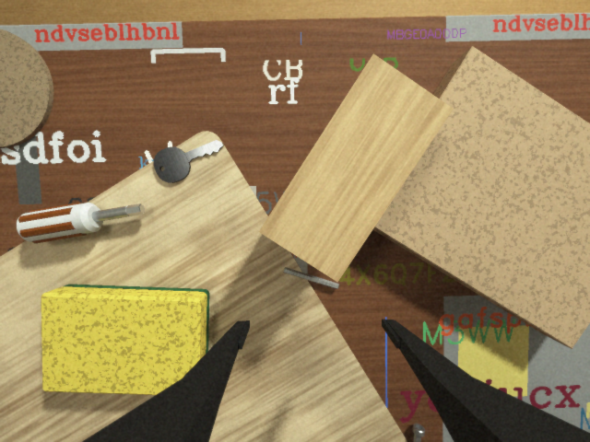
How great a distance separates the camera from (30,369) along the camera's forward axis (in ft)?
0.73

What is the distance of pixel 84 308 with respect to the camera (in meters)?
0.20

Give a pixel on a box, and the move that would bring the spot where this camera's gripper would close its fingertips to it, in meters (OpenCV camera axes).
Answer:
[503,198], offset (0.136, -0.072, 0.045)

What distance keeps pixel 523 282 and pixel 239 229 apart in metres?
0.21

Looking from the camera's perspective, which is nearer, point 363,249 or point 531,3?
point 363,249

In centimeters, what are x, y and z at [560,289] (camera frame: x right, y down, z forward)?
(19.2, 5.0, 20.1)

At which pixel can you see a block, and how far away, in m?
(356, 168), 0.147 m

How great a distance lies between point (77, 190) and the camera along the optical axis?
0.710ft

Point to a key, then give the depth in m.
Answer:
[180,160], 0.211 m

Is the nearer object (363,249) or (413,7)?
(363,249)

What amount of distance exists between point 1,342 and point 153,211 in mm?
163

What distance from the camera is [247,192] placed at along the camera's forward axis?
0.711 feet

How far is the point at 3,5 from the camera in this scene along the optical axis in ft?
3.35

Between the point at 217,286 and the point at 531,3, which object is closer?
the point at 217,286

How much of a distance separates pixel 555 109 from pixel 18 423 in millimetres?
474

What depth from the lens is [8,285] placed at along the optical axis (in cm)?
21.9

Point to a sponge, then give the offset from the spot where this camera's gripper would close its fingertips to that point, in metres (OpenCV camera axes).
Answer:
(121, 337), offset (-0.135, 0.028, 0.047)

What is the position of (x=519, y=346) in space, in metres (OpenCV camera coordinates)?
(0.185, 0.104, 0.229)

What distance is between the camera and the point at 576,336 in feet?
0.67

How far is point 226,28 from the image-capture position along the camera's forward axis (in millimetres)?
210

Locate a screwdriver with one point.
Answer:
(69, 221)

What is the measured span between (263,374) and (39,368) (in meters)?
0.18
